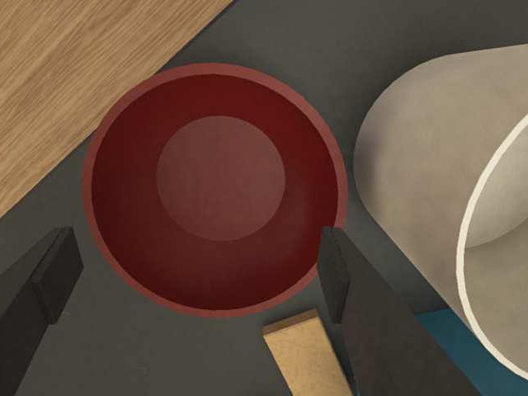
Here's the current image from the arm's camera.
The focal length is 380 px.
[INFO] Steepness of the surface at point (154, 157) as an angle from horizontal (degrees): 47
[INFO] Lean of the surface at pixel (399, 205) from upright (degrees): 0
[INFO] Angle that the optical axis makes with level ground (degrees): 72
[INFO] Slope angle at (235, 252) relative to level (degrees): 50
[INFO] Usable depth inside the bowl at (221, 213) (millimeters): 33
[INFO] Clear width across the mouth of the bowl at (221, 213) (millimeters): 94
